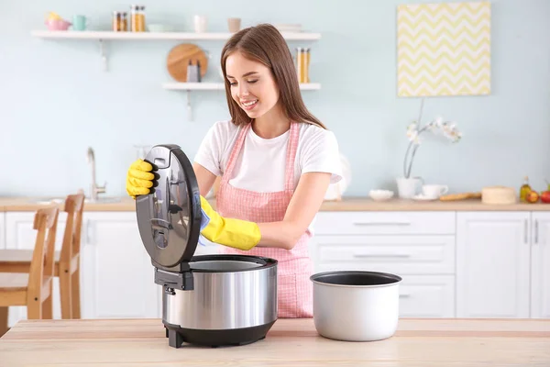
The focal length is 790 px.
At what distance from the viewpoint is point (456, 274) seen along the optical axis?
13.8 ft

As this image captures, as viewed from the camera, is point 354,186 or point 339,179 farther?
point 354,186

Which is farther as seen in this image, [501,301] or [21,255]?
[501,301]

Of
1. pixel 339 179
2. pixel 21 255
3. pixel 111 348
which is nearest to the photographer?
pixel 111 348

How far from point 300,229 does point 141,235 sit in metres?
0.43

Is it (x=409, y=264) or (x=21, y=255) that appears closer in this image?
(x=21, y=255)

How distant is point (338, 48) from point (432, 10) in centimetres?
58

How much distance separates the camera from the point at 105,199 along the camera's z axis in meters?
4.49

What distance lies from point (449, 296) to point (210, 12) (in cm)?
211

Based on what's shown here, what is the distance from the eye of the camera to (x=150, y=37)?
4.44 m

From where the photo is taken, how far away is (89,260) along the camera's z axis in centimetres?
420

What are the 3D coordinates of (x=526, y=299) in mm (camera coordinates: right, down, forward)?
(1337, 616, 4219)

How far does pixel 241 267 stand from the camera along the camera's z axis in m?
1.74

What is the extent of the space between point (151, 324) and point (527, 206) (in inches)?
112

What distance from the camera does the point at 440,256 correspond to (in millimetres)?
4195

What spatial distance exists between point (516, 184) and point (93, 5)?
2.70 meters

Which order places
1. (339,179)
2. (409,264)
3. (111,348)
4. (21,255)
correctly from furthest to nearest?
(409,264)
(21,255)
(339,179)
(111,348)

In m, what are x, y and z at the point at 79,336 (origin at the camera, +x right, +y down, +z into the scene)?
(-0.42, 0.33, 1.72)

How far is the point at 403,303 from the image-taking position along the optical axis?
420cm

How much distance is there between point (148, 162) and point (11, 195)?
334 centimetres

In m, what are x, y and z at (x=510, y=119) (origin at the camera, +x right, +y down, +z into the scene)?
(1.39, -0.38, 4.69)

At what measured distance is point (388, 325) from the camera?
165 centimetres

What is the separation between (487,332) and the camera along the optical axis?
1740 mm
